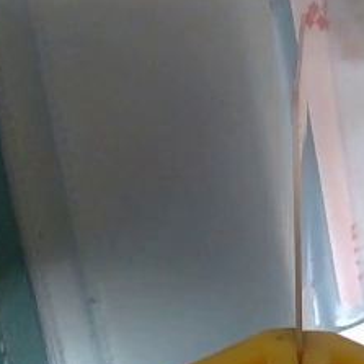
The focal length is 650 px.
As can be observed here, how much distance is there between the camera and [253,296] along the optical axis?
164mm

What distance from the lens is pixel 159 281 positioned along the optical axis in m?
0.155

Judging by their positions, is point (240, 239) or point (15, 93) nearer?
point (15, 93)

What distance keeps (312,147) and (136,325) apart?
0.059 meters

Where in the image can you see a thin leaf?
(297,224)

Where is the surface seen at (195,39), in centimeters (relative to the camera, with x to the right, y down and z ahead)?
(0.3, -3.3, 15.0)

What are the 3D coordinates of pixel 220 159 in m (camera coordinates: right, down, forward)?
(0.010, -0.006, 0.156)

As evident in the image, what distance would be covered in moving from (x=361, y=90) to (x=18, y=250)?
0.299ft

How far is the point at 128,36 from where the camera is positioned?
144mm

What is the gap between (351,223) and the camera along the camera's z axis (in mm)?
165

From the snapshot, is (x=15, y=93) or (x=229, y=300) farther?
(x=229, y=300)

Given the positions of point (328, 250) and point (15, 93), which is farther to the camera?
point (328, 250)

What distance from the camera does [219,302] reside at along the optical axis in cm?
16.1

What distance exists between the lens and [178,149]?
152mm

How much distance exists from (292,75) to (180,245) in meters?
0.050

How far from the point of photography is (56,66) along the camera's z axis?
139 millimetres

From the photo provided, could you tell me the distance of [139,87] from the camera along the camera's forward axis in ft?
0.481

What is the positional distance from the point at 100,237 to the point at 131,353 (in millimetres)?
29
